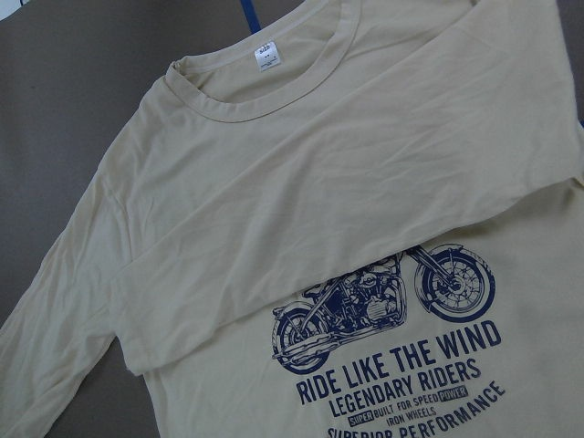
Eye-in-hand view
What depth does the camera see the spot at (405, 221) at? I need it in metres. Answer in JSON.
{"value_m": 0.316}
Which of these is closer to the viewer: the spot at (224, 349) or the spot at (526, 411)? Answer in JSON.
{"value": "spot at (526, 411)"}
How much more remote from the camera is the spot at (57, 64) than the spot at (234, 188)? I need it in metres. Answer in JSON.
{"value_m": 0.107}
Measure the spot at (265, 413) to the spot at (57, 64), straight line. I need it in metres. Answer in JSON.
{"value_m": 0.439}
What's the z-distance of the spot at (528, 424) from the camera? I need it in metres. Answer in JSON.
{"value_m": 0.272}
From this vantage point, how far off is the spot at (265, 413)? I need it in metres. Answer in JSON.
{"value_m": 0.339}
